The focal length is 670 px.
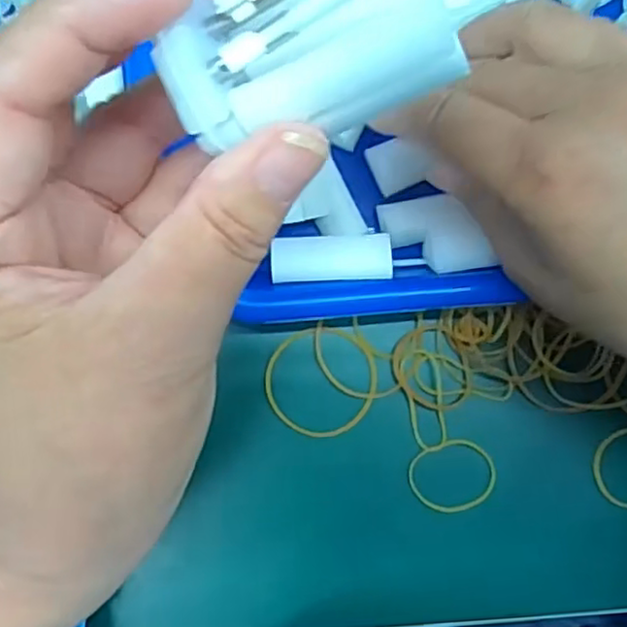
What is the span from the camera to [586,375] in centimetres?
27.6

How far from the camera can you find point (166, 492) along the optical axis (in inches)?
6.15

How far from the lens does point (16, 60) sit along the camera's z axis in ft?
0.405

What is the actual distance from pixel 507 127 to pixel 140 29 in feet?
0.385

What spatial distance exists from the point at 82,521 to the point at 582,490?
207 millimetres

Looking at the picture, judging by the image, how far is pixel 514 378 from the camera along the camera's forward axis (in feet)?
0.896

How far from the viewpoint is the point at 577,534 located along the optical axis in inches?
10.60

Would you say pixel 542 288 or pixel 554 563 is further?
pixel 554 563

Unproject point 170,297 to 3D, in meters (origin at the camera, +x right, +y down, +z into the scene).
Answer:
(-0.029, -0.003, 0.136)

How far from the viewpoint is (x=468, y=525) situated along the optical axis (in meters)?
0.269

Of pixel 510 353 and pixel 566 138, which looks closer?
pixel 566 138

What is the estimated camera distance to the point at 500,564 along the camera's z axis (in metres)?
0.266

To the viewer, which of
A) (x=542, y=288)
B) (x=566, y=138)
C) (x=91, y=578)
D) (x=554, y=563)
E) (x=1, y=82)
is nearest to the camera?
(x=1, y=82)

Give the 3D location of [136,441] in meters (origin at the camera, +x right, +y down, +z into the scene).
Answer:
(-0.037, 0.027, 0.140)

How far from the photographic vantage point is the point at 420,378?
0.893 ft

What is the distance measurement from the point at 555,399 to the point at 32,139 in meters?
0.221

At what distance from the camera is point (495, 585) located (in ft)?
0.867

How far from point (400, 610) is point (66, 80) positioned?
0.229 m

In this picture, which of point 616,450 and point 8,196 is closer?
point 8,196

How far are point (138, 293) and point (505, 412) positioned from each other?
0.602 ft

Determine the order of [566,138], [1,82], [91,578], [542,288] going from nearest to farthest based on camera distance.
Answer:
[1,82] → [91,578] → [566,138] → [542,288]

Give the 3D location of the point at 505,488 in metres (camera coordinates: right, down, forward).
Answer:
(0.077, 0.071, 0.271)
